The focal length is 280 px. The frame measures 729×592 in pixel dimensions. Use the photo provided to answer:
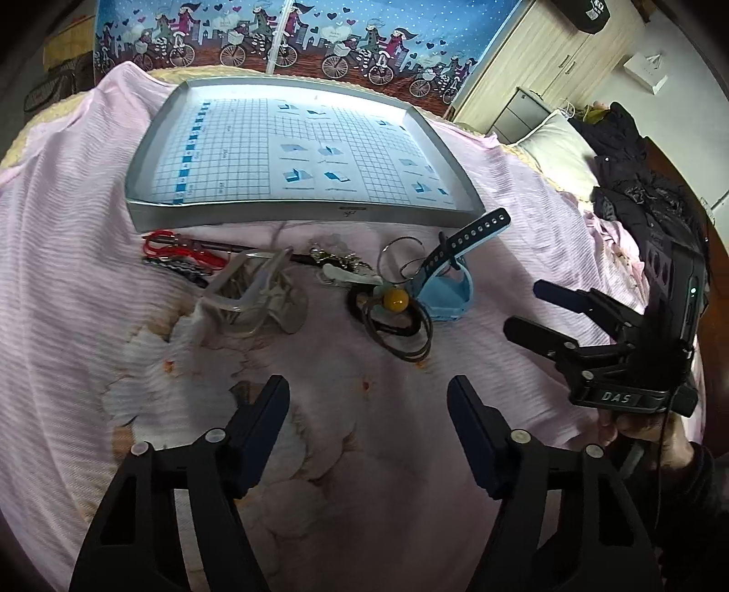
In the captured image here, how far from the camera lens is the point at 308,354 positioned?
0.15 meters

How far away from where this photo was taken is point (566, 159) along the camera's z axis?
644 mm

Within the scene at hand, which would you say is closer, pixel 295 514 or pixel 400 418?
pixel 295 514

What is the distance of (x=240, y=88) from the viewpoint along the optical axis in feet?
0.84

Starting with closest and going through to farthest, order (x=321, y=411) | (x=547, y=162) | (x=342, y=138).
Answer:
(x=321, y=411)
(x=342, y=138)
(x=547, y=162)

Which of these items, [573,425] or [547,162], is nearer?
[573,425]

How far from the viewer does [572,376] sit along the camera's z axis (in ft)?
0.40

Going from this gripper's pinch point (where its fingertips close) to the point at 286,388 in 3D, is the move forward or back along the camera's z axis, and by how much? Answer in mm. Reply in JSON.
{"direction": "back", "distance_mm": 25}

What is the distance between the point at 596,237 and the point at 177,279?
0.73 m

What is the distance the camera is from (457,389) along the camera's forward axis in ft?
0.34

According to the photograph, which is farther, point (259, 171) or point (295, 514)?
point (259, 171)

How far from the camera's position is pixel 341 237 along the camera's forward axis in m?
0.23

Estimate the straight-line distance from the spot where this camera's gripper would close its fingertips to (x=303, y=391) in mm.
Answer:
34

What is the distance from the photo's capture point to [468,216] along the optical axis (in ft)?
0.89

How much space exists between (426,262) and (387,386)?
0.10m

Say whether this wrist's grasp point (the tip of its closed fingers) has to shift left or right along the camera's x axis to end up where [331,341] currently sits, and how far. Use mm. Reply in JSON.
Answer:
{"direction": "left", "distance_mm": 20}

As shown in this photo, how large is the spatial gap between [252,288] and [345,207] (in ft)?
0.35

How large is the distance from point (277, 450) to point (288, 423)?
1.5 centimetres

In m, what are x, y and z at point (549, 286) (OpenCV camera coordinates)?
(0.169, -0.019, 0.218)

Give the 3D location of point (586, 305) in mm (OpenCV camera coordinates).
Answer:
(191, -1, 187)

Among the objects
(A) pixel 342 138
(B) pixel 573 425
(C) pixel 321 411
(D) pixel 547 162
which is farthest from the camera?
(D) pixel 547 162

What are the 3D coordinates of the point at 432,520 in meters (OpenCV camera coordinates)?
(0.039, 0.127, 0.127)

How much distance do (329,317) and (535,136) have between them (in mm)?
985

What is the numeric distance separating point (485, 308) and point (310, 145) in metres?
0.25

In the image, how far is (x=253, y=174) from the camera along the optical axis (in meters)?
0.22

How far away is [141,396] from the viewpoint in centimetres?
9.8

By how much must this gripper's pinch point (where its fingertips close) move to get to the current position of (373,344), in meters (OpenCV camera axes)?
(0.005, -0.011, 0.042)
